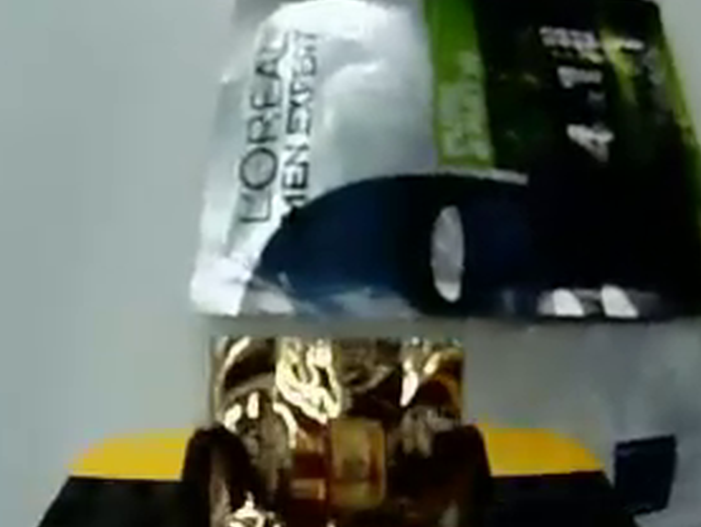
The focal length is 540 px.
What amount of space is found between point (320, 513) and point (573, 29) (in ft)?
0.549

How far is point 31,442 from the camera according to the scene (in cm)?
12.5

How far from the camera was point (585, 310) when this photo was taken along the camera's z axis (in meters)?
0.136

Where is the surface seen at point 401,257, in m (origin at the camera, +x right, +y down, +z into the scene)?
(0.013, -0.002, 0.139)

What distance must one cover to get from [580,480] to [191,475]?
68mm

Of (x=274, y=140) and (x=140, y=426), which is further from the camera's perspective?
(x=274, y=140)

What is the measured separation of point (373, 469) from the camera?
0.406 feet

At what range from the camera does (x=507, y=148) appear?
5.80 inches

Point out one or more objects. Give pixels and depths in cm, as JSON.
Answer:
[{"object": "small gold foil packet", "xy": [340, 457], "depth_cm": 12.4}, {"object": "green-and-black sachet", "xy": [583, 150], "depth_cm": 14.8}]

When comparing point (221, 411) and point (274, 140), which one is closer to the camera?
point (221, 411)

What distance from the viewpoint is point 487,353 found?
13.4 cm

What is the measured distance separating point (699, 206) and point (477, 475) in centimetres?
11.4

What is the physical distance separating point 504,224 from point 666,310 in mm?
56

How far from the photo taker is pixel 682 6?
0.169 m

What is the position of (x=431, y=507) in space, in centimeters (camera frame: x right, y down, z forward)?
(2.0, 6.0, 12.1)

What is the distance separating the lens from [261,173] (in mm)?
146

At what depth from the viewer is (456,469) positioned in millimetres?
124
